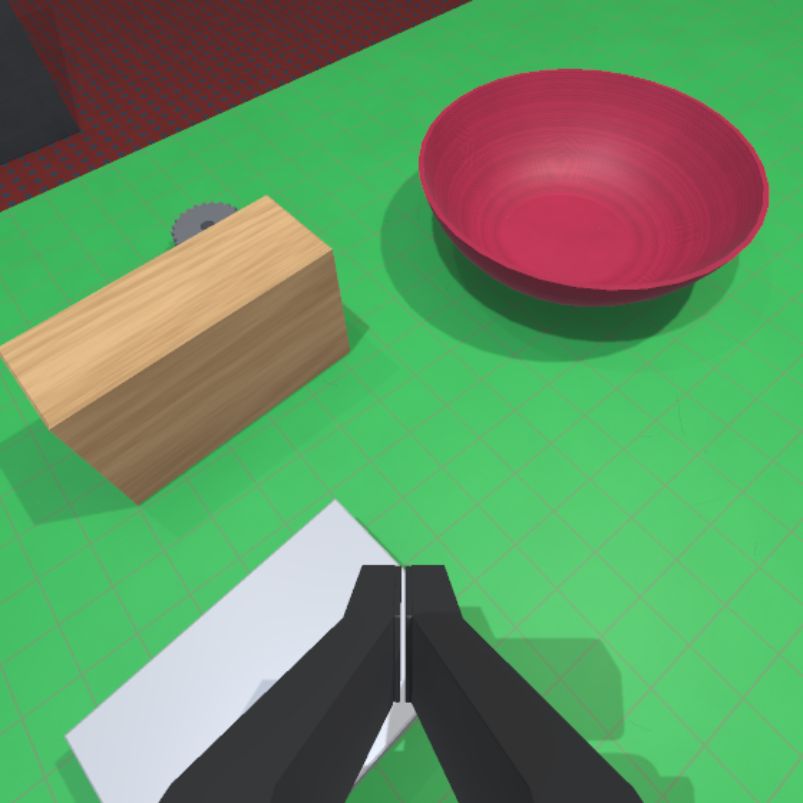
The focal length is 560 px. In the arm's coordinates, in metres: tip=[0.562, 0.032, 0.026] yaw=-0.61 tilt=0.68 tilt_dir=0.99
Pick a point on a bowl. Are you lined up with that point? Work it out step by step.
Bowl: at (591, 185)
Spot straight below the gripper: (407, 648)
Error right in the image ~ 0.126 m
Error up in the image ~ 0.302 m
Image right, in the arm's axes = (cos(yaw), sin(yaw)) = (cos(-0.61), sin(-0.61)) = (0.820, -0.573)
Image up, in the arm's axes = (-sin(yaw), cos(yaw)) = (0.573, 0.820)
Move = error right * image right + error up * image up = 0.126 * (0.820, -0.573) + 0.302 * (0.573, 0.820) = (0.276, 0.175) m
New position = tip + move = (0.562, 0.032) + (0.276, 0.175) = (0.838, 0.207) m
Length of the move = sqrt(0.276**2 + 0.175**2) = 0.327 m
Lined up (within 0.02 m)? 0.327 >= 0.02, so no
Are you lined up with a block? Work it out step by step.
Block: at (185, 347)
Spot straight below the gripper: (407, 648)
Error right in the image ~ -0.092 m
Error up in the image ~ 0.111 m
Image right, in the arm's axes = (cos(yaw), sin(yaw)) = (cos(-0.61), sin(-0.61)) = (0.820, -0.573)
Image up, in the arm's axes = (-sin(yaw), cos(yaw)) = (0.573, 0.820)
Move = error right * image right + error up * image up = -0.092 * (0.820, -0.573) + 0.111 * (0.573, 0.820) = (-0.012, 0.144) m
New position = tip + move = (0.562, 0.032) + (-0.012, 0.144) = (0.550, 0.176) m
Length of the move = sqrt((-0.012)**2 + 0.144**2) = 0.144 m
Lined up (within 0.02 m)? 0.144 >= 0.02, so no
